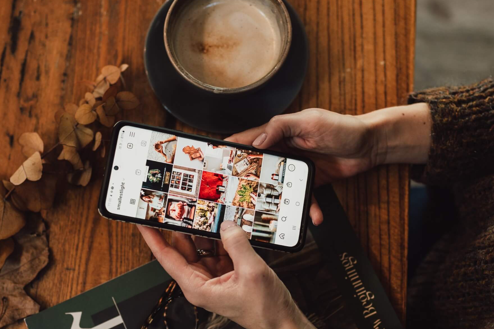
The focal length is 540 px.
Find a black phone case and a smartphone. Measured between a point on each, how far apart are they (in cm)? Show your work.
Black phone case: at (193, 230), depth: about 42.4 cm
Smartphone: at (205, 186), depth: about 42.8 cm
Gap in the image plane: about 3.6 cm
Depth gap = 42.8 - 42.4 = 0.4 cm
Straight-line distance = sqrt(gap in the image plane^2 + depth gap^2) = sqrt(3.6^2 + 0.4^2) = 3.6 cm
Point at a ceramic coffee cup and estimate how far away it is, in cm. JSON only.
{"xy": [227, 31], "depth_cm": 44.2}
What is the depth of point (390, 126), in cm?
47.0
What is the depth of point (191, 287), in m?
0.410
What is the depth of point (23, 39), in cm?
47.9
